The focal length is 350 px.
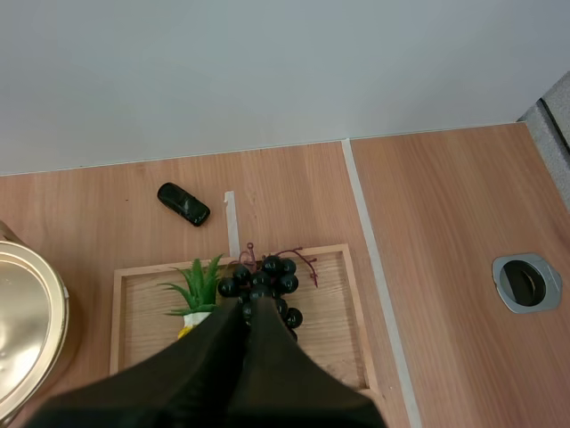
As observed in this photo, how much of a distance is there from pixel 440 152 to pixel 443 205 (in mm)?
82

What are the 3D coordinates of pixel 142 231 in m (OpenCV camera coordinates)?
(-0.176, 0.017, 0.420)

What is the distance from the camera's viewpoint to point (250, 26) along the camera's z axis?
0.955 ft

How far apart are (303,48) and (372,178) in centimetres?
19.9

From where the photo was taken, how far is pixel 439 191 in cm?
45.5

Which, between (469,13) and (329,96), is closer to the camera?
(469,13)

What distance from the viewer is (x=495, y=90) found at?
0.428 meters

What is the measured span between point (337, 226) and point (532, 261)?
0.243 m

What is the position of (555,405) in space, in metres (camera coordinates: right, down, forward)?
(0.284, 0.199, 0.364)

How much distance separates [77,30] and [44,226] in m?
0.252

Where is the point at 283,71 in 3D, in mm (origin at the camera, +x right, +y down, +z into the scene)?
(-4, -147, 347)

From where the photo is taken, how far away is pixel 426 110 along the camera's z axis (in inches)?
17.49

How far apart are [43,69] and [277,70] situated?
211 mm

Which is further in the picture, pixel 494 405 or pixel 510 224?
pixel 510 224

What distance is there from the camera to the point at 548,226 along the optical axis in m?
0.441

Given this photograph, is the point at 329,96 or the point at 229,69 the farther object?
the point at 329,96

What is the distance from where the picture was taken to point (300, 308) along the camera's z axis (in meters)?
0.385

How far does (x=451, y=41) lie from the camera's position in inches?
13.41

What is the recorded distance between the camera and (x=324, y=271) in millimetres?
401

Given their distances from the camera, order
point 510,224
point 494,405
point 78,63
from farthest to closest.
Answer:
point 510,224 → point 494,405 → point 78,63

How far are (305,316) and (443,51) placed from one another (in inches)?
12.39

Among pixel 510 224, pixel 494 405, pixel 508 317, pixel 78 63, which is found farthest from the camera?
pixel 510 224

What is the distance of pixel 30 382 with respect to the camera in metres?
0.289
